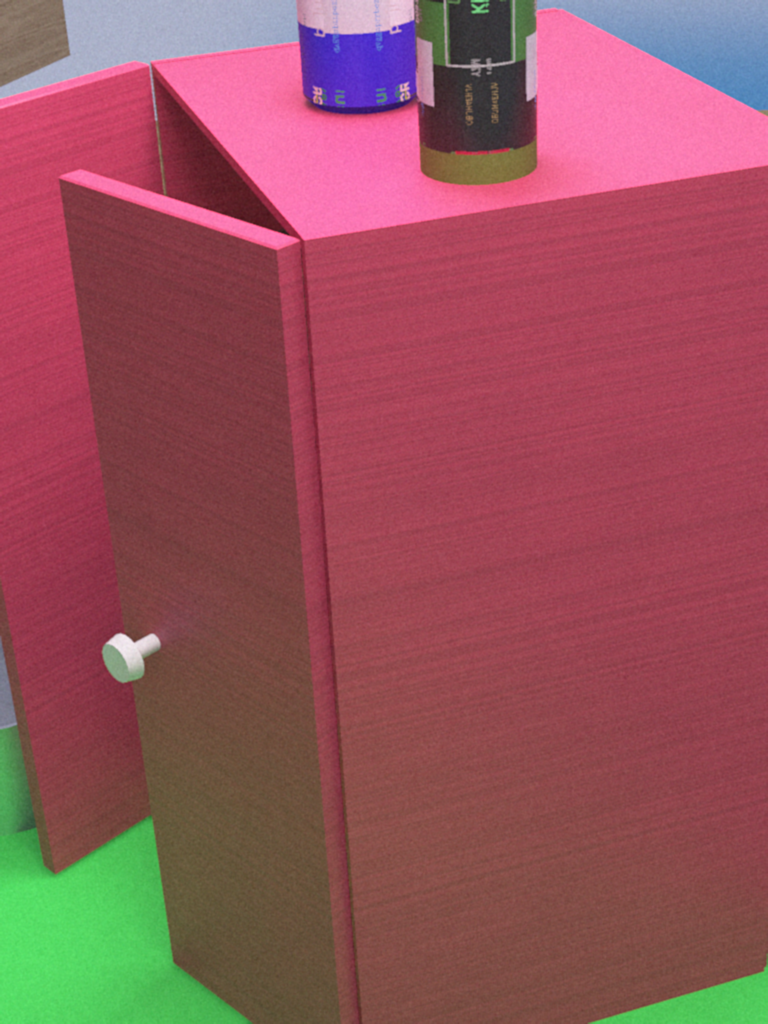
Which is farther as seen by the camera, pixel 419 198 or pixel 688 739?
pixel 688 739

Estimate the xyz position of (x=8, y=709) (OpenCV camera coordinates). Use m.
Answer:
(-0.302, 0.159, 1.379)

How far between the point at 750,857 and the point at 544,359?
15.05 inches

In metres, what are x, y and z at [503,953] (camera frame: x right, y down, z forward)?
(0.071, 0.261, 1.013)

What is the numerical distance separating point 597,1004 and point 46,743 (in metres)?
0.402

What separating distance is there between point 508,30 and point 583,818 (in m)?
0.446

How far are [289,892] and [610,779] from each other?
7.63 inches

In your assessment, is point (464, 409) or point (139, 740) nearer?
point (464, 409)

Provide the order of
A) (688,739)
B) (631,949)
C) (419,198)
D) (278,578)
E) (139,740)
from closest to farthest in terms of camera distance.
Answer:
(419,198), (278,578), (688,739), (631,949), (139,740)

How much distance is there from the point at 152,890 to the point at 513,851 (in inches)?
12.77

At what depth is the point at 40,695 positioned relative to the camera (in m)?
1.141

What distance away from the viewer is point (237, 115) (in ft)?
3.076

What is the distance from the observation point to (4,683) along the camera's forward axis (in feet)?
4.518

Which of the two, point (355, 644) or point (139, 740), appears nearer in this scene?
point (355, 644)

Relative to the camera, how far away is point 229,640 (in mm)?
917

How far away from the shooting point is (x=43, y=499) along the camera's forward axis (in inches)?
42.88

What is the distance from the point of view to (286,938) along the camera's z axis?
1.000 meters

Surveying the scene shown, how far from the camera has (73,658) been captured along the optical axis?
1.152 metres

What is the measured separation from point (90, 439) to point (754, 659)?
0.439m

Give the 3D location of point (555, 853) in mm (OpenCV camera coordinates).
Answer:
(99, 197, 989)

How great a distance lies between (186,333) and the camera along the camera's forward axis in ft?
2.737

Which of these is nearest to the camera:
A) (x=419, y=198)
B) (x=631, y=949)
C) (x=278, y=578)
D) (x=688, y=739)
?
(x=419, y=198)

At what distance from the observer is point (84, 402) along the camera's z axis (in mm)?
1088
